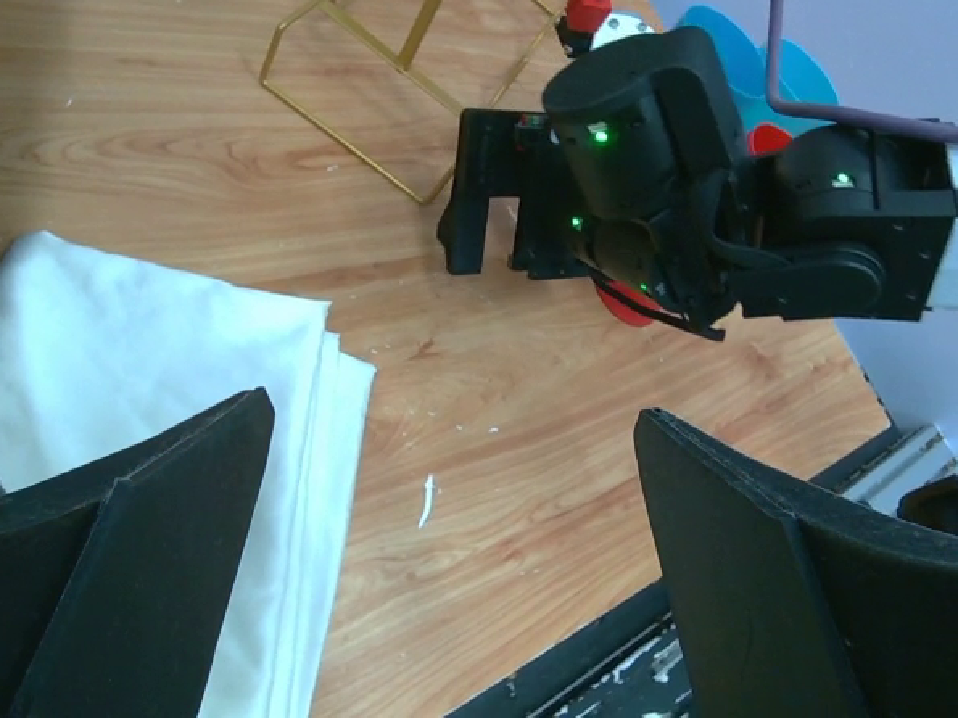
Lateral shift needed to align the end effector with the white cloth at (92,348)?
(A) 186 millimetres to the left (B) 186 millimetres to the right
A
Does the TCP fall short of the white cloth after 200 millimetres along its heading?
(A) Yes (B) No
B
